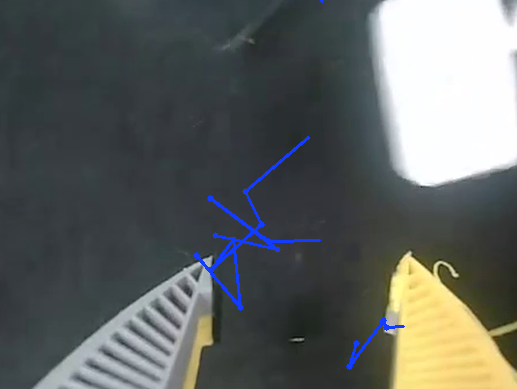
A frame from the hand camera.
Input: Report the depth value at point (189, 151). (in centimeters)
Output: About 15.8 centimeters.
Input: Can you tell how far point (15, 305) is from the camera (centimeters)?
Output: About 17.0 centimeters.
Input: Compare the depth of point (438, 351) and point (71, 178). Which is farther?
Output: Point (71, 178).
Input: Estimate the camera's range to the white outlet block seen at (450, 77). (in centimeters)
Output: About 13.5 centimeters.
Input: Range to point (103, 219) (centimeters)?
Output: About 16.3 centimeters.
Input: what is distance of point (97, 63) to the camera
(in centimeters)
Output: About 15.1 centimeters.
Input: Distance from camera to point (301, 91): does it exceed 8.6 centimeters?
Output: Yes.
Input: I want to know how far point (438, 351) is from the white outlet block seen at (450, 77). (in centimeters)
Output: About 7.2 centimeters.
